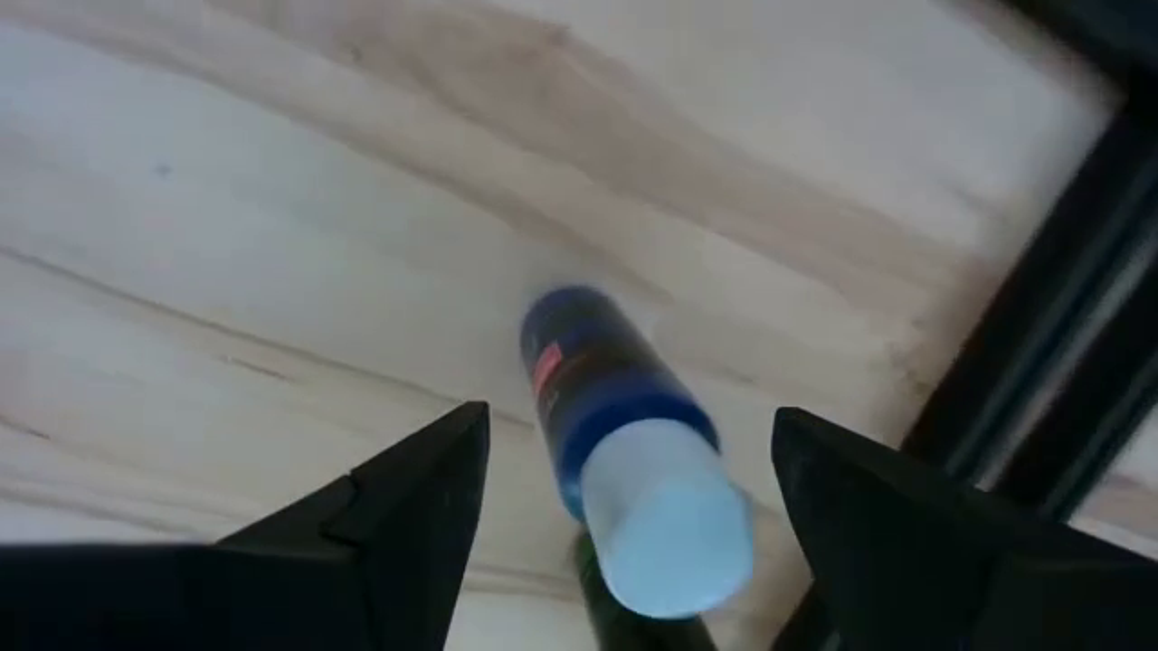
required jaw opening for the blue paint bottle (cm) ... 3.1
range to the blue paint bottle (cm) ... 10.4
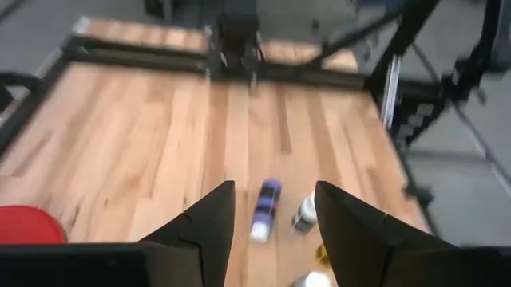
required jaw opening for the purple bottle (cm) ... 3.3
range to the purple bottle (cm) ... 39.5
